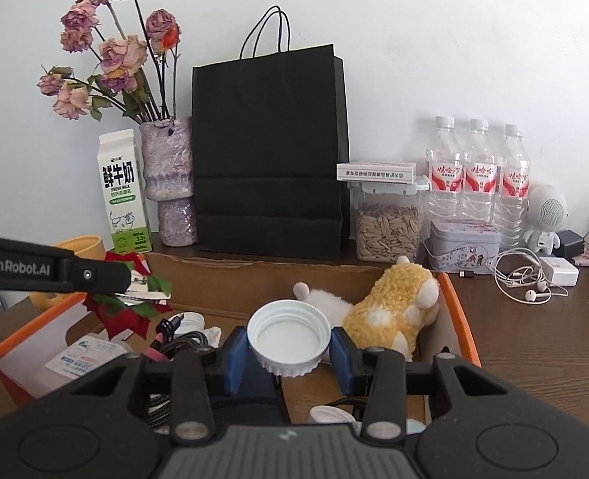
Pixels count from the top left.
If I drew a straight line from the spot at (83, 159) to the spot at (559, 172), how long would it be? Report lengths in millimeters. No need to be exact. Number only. 1108
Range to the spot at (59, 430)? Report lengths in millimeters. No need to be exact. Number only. 43
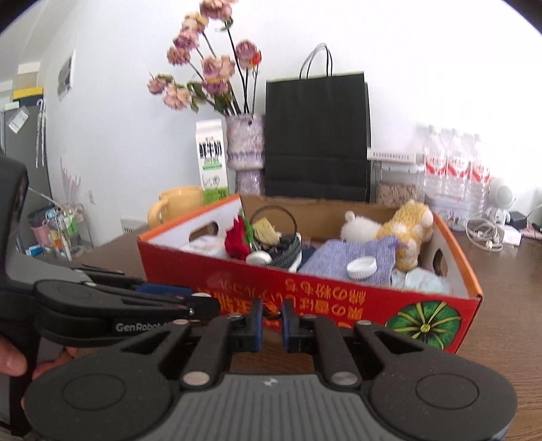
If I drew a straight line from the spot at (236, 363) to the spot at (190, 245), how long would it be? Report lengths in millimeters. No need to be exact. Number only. 163
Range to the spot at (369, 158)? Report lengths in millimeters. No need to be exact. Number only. 438
